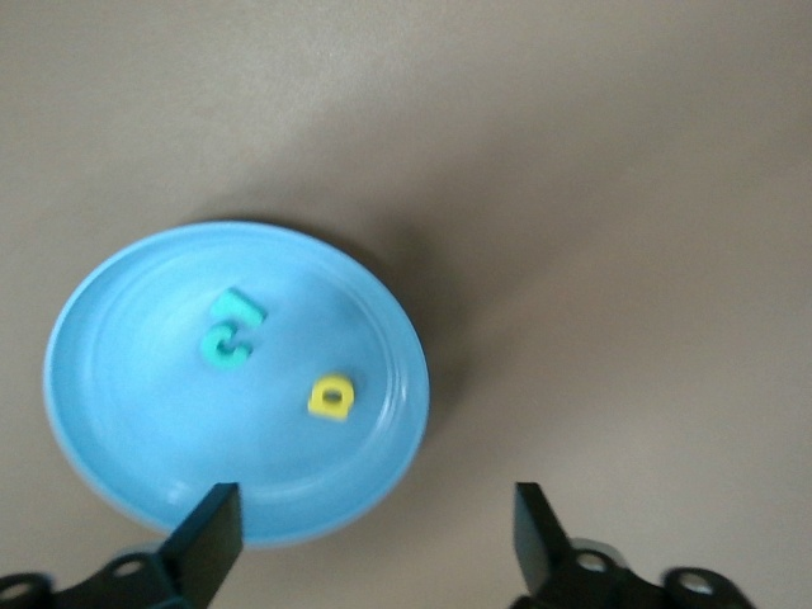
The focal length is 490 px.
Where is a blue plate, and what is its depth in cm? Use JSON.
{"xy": [113, 468], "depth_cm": 27.7}
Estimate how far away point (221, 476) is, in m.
0.298
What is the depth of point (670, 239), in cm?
28.9
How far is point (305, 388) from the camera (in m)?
0.285
